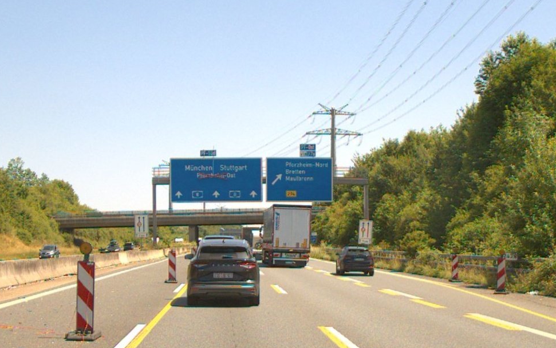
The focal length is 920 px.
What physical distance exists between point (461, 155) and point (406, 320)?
187 feet

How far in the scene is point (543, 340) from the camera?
1564 cm

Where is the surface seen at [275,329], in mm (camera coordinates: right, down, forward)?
(-43, 2657, 16434)

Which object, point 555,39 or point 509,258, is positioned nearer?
point 509,258

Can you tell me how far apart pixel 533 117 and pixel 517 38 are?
17583 mm

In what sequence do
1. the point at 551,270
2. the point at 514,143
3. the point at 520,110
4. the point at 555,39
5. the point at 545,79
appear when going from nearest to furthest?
the point at 551,270 < the point at 514,143 < the point at 545,79 < the point at 520,110 < the point at 555,39

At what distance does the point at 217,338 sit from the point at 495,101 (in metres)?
54.0

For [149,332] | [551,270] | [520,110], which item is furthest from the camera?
[520,110]

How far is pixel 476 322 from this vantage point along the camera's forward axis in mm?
19065

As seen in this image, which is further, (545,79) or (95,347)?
(545,79)

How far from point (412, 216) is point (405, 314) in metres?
57.5

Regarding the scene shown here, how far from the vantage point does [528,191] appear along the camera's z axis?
1475 inches

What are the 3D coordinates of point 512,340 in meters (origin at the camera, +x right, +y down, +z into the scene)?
(3.88, 2.63, 15.30)

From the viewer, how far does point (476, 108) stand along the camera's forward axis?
71489mm

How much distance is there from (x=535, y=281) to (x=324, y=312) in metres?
15.1

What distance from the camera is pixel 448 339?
15.3 metres

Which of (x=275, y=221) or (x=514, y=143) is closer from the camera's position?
(x=514, y=143)

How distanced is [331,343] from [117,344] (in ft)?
10.8

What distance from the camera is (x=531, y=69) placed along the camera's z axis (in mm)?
65022

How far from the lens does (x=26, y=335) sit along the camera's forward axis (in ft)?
48.6

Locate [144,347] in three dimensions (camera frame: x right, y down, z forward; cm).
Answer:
(-195, 241, 1329)

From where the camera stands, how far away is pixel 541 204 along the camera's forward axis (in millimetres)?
36571

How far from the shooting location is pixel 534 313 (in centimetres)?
2167
